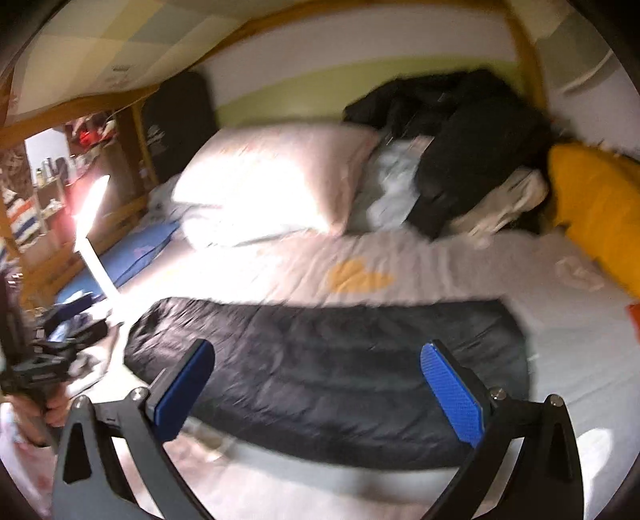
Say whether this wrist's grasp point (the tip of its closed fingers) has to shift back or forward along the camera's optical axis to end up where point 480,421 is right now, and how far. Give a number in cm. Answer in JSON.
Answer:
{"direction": "back", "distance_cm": 7.5}

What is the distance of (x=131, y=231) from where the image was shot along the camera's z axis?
1.025m

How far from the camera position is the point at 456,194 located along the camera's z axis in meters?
0.483

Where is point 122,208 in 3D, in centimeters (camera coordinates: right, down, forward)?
(-108.1, -33.9, 100.2)

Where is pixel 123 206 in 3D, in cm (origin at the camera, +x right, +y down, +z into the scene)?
(-111.8, -36.1, 104.1)

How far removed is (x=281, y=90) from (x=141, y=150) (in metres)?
0.958

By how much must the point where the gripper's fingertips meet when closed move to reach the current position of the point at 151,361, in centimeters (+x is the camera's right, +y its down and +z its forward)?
(-25.9, 10.5, 16.8)

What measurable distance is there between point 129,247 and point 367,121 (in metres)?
1.068

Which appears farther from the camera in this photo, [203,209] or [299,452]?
[203,209]

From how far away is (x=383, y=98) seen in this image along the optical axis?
25.67 inches

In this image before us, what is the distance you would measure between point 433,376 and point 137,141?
172.0 centimetres

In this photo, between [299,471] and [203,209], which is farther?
[203,209]

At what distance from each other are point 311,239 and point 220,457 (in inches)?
22.33

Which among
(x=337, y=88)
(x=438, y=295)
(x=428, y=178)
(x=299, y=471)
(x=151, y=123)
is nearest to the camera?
(x=299, y=471)

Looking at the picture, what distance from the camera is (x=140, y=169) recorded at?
1115mm

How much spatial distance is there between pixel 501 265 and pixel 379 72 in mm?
854

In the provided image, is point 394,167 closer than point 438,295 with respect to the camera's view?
No

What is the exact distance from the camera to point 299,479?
18.6cm

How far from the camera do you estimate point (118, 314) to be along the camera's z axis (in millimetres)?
505

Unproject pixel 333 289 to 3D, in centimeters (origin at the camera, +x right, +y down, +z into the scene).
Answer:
(2.8, 3.8, 47.9)

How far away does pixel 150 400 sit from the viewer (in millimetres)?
62

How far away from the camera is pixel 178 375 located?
0.253ft

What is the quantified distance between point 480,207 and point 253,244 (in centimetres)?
66.0

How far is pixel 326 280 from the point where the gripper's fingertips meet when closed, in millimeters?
381

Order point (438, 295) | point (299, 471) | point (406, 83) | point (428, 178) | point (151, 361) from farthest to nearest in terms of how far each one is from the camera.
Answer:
1. point (406, 83)
2. point (428, 178)
3. point (438, 295)
4. point (151, 361)
5. point (299, 471)

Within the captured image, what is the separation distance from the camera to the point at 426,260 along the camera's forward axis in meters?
0.481

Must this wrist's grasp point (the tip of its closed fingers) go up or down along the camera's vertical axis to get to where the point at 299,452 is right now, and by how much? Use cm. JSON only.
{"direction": "down", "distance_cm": 14.7}
